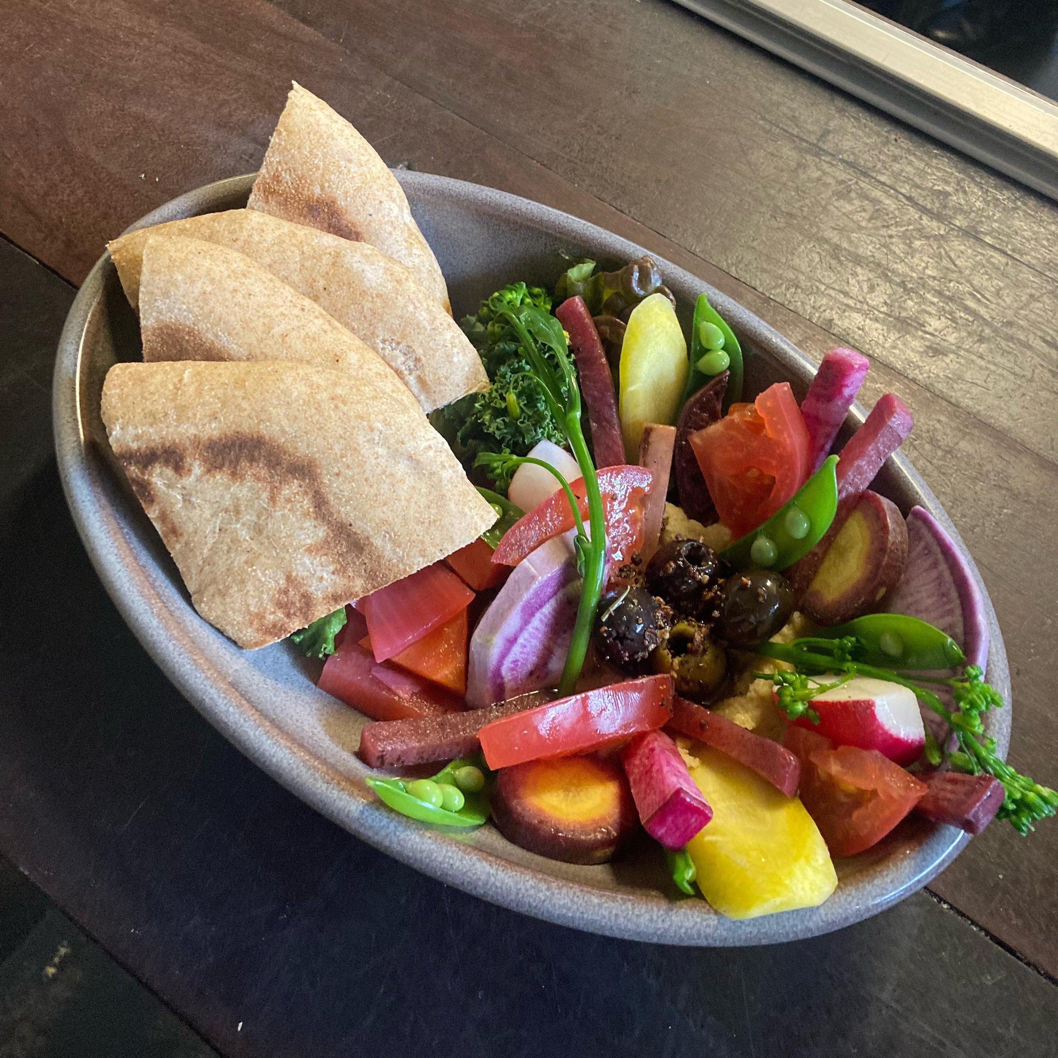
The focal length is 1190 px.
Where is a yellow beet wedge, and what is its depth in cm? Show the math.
Location: (754, 843)
Edge pixels: (693, 744), (797, 907)
Size in the image = √((797 - 693)² + (907 - 744)²) = 193 px
Actual size ≈ 4.5 cm
Distance from the camera = focal length · actual size / size in the image = 1190 · 4.5 / 193 = 27.7 cm
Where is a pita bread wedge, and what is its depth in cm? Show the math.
Location: (286, 485)
Edge pixels: (108, 434), (473, 538)
Size in the image = √((473 - 108)² + (538 - 434)²) = 380 px
Actual size ≈ 9.2 cm
Distance from the camera = focal length · actual size / size in the image = 1190 · 9.2 / 380 = 28.8 cm
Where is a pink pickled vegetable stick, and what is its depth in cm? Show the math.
Location: (858, 474)
Edge pixels: (794, 590), (898, 398)
Size in the image = √((898 - 794)² + (590 - 398)²) = 218 px
Actual size ≈ 5.8 cm
Distance from the camera = focal length · actual size / size in the image = 1190 · 5.8 / 218 = 31.7 cm
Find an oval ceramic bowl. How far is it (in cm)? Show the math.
Location: (320, 720)
Edge pixels: (76, 298), (832, 928)
Size in the image = √((832 - 76)² + (928 - 298)²) = 984 px
Actual size ≈ 23.7 cm
Distance from the camera = focal length · actual size / size in the image = 1190 · 23.7 / 984 = 28.7 cm
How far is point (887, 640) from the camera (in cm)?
29.7
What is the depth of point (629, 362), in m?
0.35
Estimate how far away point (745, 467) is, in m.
0.33
